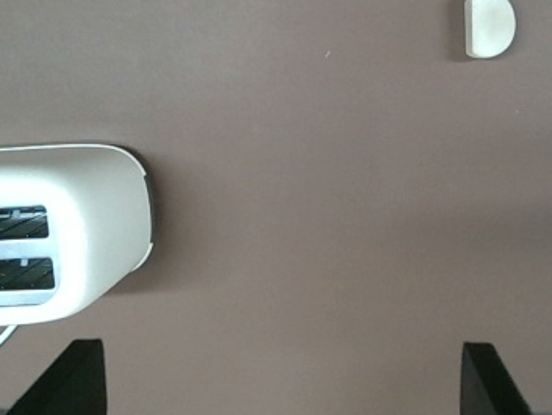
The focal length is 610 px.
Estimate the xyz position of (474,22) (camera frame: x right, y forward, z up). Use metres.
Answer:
(0.185, 0.538, 0.171)

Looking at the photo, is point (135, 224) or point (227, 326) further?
point (227, 326)

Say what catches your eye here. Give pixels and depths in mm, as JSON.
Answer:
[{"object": "bun", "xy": [488, 24], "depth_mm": 537}]

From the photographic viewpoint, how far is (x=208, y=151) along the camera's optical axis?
624 millimetres

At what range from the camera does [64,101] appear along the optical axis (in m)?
0.630

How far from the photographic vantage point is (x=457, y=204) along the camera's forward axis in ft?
1.991

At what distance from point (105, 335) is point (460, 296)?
0.378 metres

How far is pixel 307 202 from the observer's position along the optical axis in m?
0.623

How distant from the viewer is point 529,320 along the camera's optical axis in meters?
0.623

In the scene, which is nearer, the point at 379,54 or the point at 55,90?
the point at 379,54

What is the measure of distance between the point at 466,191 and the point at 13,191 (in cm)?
41.6

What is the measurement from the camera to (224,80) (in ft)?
1.993

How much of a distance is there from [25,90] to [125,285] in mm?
228

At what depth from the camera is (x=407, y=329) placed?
63.9 cm

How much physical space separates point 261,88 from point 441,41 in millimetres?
185

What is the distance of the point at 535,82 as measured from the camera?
57.4cm

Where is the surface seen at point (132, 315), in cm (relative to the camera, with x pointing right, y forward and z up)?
(-15.1, 66.9, -11.3)

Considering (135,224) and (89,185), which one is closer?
(89,185)
